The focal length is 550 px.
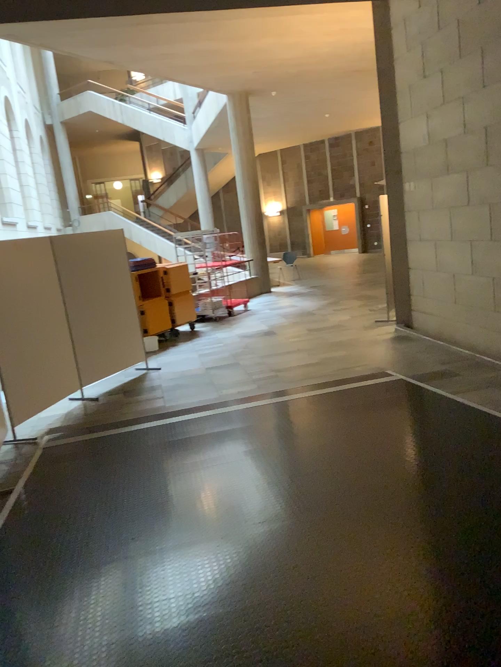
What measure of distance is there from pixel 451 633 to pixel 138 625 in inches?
48.2

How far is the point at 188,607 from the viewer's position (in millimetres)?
2344

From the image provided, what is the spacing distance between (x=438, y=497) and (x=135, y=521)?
1711 mm

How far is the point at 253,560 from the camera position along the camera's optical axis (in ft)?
8.63

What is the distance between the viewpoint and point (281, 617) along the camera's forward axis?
2.19 meters

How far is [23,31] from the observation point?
10.7ft

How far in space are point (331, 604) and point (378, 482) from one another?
3.82 ft

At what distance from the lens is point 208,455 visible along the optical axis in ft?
13.5

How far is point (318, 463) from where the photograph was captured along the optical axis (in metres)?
3.68

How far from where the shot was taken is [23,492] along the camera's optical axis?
13.4ft

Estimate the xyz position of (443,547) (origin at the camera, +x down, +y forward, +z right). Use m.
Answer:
(0.99, 2.54, 0.88)

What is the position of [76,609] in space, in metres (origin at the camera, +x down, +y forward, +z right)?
(1.23, 2.44, -0.78)

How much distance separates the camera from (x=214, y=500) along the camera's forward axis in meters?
3.34

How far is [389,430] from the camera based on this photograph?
4.18m

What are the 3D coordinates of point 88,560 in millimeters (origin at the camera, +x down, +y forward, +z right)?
(1180, 2854, -839)

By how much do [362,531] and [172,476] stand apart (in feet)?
5.00
